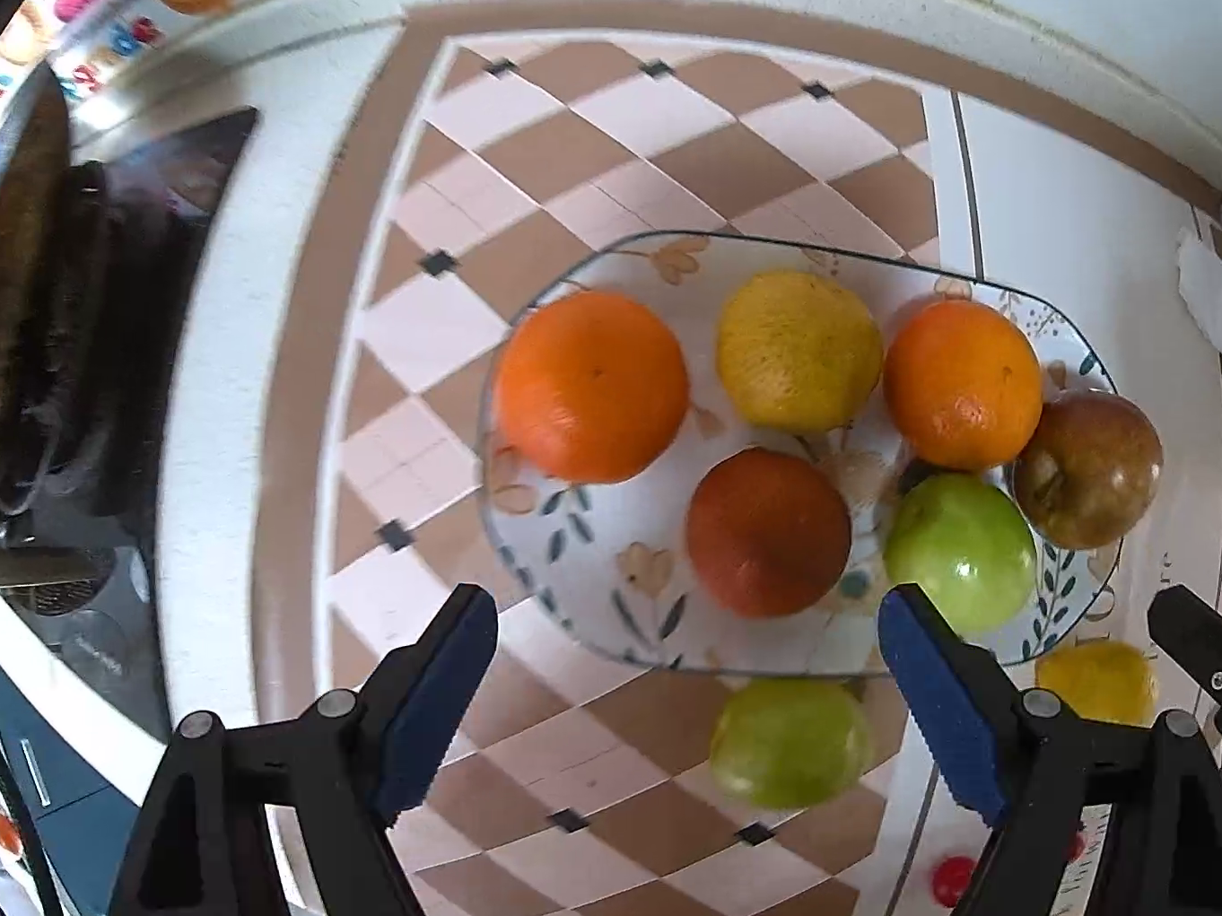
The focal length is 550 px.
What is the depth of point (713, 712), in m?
0.21
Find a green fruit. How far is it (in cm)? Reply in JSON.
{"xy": [788, 740], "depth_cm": 16.1}
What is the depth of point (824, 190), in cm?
23.2
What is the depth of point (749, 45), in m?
0.24
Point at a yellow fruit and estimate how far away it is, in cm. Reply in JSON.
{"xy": [798, 344], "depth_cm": 16.1}
